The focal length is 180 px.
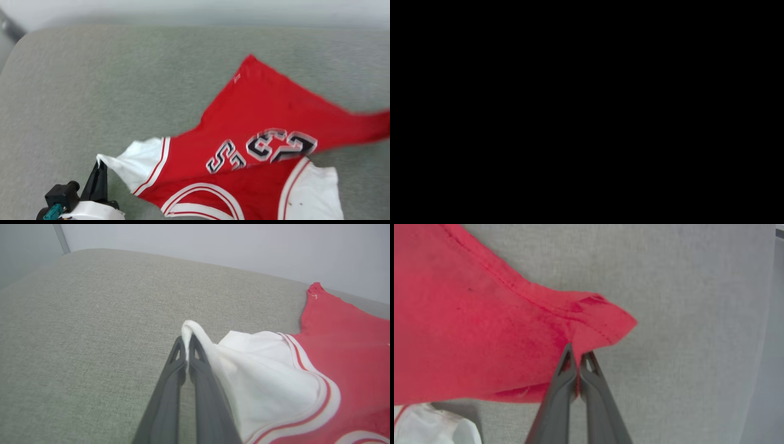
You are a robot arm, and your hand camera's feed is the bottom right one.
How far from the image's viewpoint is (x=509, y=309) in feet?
0.58

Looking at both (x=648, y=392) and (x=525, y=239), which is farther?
(x=648, y=392)

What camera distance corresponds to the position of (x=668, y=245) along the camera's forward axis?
211mm

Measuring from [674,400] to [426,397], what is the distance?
275mm

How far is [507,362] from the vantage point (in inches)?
7.09

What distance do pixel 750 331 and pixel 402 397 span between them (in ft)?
1.34

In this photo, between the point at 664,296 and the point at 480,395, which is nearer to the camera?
the point at 480,395

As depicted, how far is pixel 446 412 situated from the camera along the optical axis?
16.7cm

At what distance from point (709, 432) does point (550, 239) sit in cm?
30.5

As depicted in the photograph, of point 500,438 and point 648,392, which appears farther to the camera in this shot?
point 648,392

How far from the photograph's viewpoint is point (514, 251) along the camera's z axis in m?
0.17

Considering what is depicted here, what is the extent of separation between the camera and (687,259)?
21.8 cm

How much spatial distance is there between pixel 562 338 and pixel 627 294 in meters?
0.08

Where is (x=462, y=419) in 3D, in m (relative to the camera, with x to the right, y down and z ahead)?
(-0.127, 0.085, 0.168)

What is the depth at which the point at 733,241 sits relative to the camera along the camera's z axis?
0.774 feet

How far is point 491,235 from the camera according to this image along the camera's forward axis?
16.5 cm

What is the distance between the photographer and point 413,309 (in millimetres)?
157

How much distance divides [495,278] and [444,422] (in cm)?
15.1

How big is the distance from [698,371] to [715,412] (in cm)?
6.3

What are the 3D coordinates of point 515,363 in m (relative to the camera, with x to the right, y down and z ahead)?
(-0.076, 0.030, 0.181)

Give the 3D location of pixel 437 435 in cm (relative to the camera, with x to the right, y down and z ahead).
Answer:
(-15.0, 10.1, 16.2)
